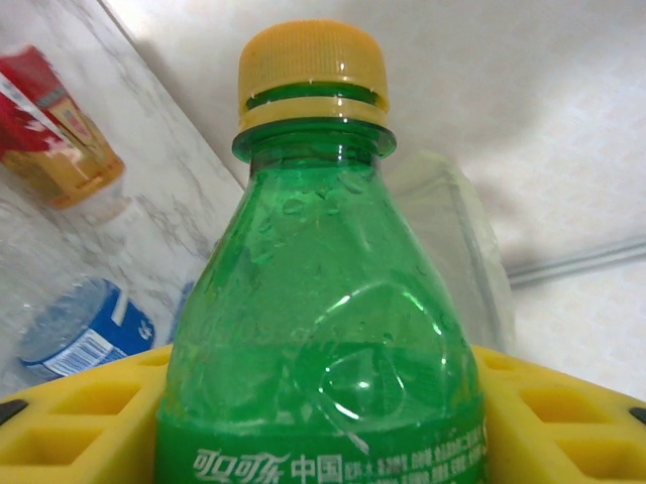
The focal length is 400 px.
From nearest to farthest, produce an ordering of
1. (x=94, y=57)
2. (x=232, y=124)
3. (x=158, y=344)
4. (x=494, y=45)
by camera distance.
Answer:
(x=158, y=344), (x=94, y=57), (x=494, y=45), (x=232, y=124)

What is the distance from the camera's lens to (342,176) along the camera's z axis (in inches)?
2.97

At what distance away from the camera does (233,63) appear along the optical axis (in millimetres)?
456

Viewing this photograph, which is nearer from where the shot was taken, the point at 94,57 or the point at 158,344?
the point at 158,344

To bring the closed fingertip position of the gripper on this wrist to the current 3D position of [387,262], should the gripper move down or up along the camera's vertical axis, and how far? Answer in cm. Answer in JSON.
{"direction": "up", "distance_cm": 2.6}

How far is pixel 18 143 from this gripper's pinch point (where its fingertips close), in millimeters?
244

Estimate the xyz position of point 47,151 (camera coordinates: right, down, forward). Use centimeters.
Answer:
(-16.8, -5.4, 24.0)

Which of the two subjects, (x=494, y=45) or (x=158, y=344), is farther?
(x=494, y=45)

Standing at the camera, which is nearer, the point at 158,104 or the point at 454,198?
the point at 454,198

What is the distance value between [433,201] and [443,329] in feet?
1.109

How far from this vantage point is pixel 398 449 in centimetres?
5.4

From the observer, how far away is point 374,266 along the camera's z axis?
0.220 ft

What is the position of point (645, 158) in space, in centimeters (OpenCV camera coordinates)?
(47.3, -11.9, 57.2)

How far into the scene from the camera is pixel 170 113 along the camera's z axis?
46.1cm

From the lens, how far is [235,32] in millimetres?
430

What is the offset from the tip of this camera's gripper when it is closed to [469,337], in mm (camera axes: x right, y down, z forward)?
(127, 54, 245)

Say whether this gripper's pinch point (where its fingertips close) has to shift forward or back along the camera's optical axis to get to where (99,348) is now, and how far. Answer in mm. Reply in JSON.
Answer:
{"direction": "forward", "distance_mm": 128}

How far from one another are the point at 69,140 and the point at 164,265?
160 millimetres

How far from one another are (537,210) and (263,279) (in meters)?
0.698

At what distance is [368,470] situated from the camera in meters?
0.053

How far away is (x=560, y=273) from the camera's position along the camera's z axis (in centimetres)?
76.3

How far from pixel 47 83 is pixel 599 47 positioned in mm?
538

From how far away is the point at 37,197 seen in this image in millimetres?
275

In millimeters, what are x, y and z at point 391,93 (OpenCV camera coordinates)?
(86, -182, 486)

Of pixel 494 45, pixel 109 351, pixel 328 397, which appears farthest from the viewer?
pixel 494 45

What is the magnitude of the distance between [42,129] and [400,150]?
1.409ft

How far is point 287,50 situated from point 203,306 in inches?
2.04
